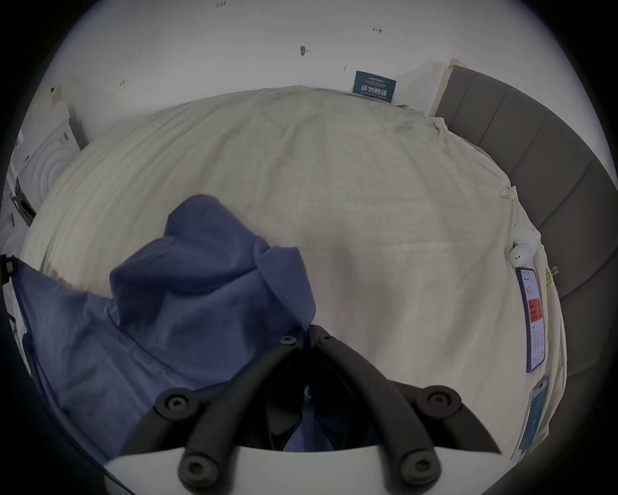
Q1. Give me the depth of the spot at pixel x=439, y=134. (Unit: centimeters) Round it. Use a full sentence.
A1. Relative to the camera, the spot at pixel x=439, y=134 sits at a depth of 35 cm.

Q2. is the cloth seen at x=186, y=302 closer than 5 cm to the camera
A2. no

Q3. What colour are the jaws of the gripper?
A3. Black

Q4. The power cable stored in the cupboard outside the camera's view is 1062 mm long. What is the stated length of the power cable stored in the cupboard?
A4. 1062 mm

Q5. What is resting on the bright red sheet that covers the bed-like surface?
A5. The sheet is not bright red but a pale cream colour, and a crumpled piece of fabric is resting on it.

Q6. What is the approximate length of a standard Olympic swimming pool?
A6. A standard Olympic swimming pool is 50 metres long.

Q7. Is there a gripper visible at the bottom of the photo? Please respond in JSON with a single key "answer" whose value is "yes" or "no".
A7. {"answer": "yes"}

